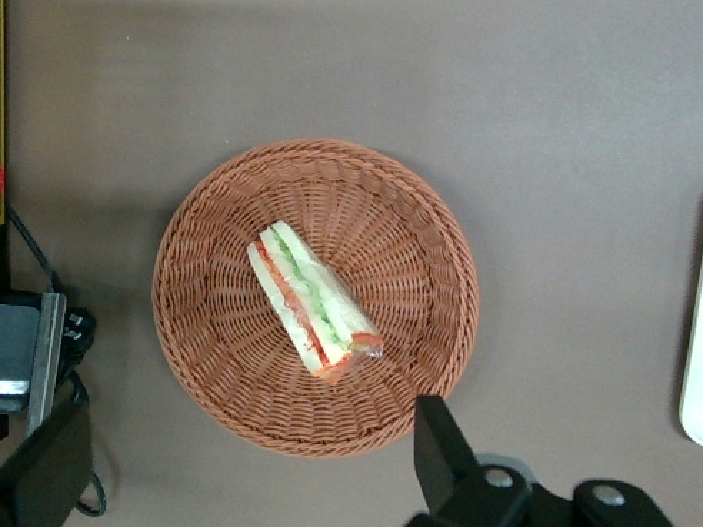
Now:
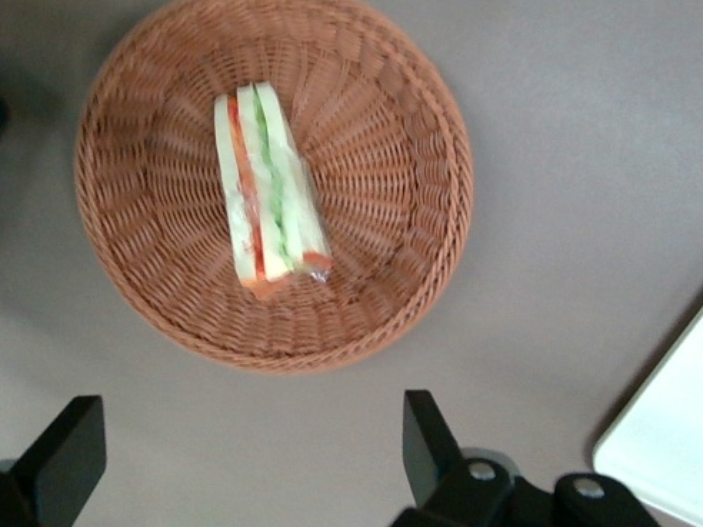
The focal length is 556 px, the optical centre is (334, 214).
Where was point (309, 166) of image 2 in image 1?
[334, 269]
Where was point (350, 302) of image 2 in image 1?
[411, 366]
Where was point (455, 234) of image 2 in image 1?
[466, 277]
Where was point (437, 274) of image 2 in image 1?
[467, 315]
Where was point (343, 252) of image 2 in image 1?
[389, 327]
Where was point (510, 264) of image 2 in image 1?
[528, 285]
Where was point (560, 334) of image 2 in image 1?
[598, 327]
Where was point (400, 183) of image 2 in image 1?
[410, 255]
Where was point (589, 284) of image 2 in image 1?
[600, 275]
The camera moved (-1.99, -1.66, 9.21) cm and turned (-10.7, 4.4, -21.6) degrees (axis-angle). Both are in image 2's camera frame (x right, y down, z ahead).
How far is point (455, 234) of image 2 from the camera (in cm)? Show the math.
In image 1: (466, 277)
Lens distortion: small
Without the rotation = (466, 277) rotated by (10.7, -4.4, 21.6) degrees = (409, 210)
Disparity in x = 409 - 455 = -46 px
Pixels from centre = 409 - 334 = 75 px
Depth = (focal length × move right - pixels from centre × move ahead) / disparity = (556 × (-1.99) - 75 × 9.21) / (-46) = (-1106.44 - 690.75) / (-46) = -1797.19 / (-46) = 39.1 cm
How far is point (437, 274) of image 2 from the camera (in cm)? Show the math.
In image 1: (467, 315)
Lens distortion: small
Without the rotation = (467, 315) rotated by (10.7, -4.4, 21.6) degrees = (395, 244)
Disparity in x = 395 - 437 = -42 px
Pixels from centre = 395 - 334 = 61 px
Depth = (focal length × move right - pixels from centre × move ahead) / disparity = (556 × (-1.99) - 61 × 9.21) / (-42) = (-1106.44 - 561.81) / (-42) = -1668.25 / (-42) = 39.7 cm
